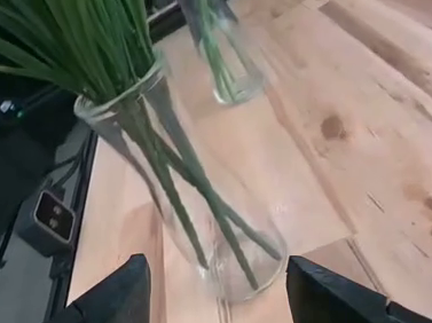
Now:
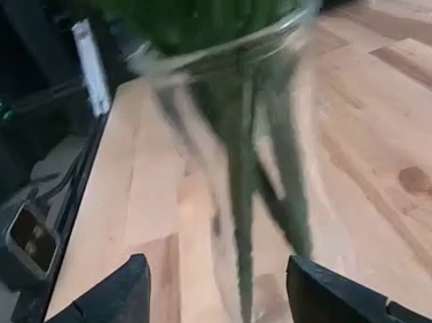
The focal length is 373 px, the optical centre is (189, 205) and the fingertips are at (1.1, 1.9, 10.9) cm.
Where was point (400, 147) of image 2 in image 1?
[327, 99]
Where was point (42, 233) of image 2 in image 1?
[61, 210]
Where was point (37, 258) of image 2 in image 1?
[59, 230]
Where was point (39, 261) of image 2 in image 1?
[61, 233]
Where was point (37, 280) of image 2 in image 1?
[63, 243]
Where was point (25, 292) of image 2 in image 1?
[56, 256]
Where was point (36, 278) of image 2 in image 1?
[62, 243]
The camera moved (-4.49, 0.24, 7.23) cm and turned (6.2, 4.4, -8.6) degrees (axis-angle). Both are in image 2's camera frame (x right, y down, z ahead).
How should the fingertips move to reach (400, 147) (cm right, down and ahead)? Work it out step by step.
Same point in image 1: (327, 99)
Lens distortion: small
Without the rotation = (327, 99) rotated by (-6.2, -4.4, 8.6) degrees = (303, 162)
Disparity in x = 303 - 400 = -97 px
Pixels from centre = 303 - 189 = 114 px
Depth = (focal length × move right - pixels from centre × move ahead) / disparity = (373 × (-4.49) - 114 × 7.23) / (-97) = (-1674.77 - 824.22) / (-97) = -2498.99 / (-97) = 25.8 cm
Right of the camera ≈ 14.8 cm
Down from the camera ≈ -4.0 cm
From the fingertips = (right, down, depth) - fingertips = (14.8, -4.0, 25.8) - (1.1, 1.9, 10.9) = (13.7, -5.9, 14.9) cm
If I closed now, would that point be between the fingertips? no
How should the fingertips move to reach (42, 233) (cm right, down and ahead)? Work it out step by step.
Same point in image 1: (61, 210)
Lens distortion: small
Without the rotation = (61, 210) rotated by (-6.2, -4.4, 8.6) degrees = (25, 229)
Disparity in x = 25 - 42 = -17 px
Pixels from centre = 25 - 189 = -164 px
Depth = (focal length × move right - pixels from centre × move ahead) / disparity = (373 × (-4.49) - (-164) × 7.23) / (-17) = (-1674.77 - (-1185.72)) / (-17) = -489.05 / (-17) = 28.8 cm
Right of the camera = (x - centre x) × depth / focal length = (42 - 189) × 28.8 / 373 = -11.4 cm
Down from the camera = (y - centre y) × depth / focal length = (233 - 205) × 28.8 / 373 = 2.2 cm
From the fingertips = (right, down, depth) - fingertips = (-11.4, 2.2, 28.8) - (1.1, 1.9, 10.9) = (-12.5, 0.3, 17.9) cm
If I closed now, would that point be between the fingertips? no
